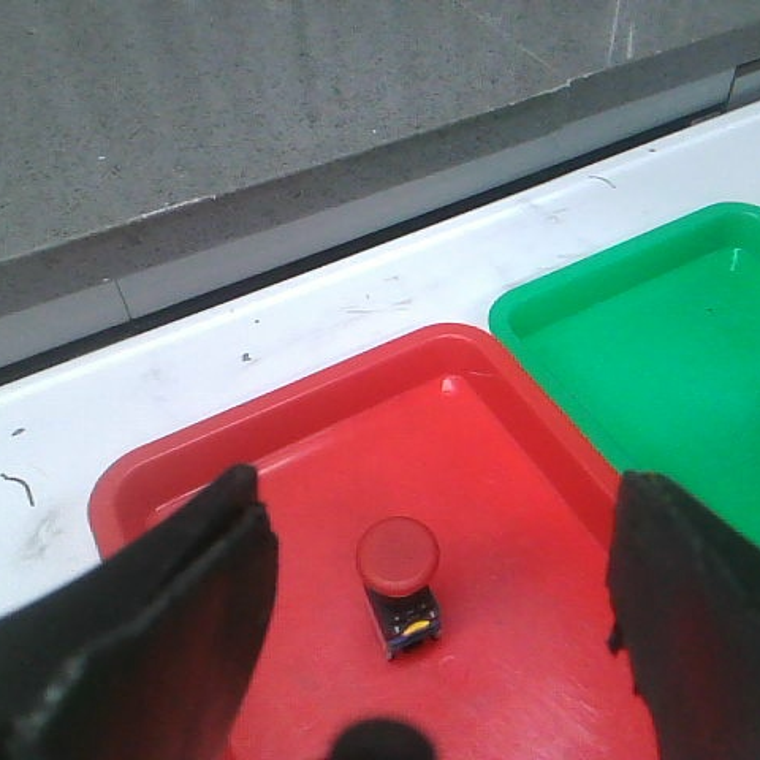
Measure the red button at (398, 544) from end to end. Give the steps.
Real span ~ 3.6 cm
Edges: (398, 516), (398, 596)
Span in pixels = 596 - 516 = 80 px
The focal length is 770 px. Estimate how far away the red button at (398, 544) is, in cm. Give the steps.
Depth = focal length * real span / span in pixels = 770 * 3.6 / 80 = 34.6 cm
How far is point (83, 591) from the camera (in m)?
0.076
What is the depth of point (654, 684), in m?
0.100
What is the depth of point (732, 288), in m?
0.593
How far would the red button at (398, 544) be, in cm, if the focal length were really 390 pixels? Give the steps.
Depth = focal length * real span / span in pixels = 390 * 3.6 / 80 = 17.6 cm
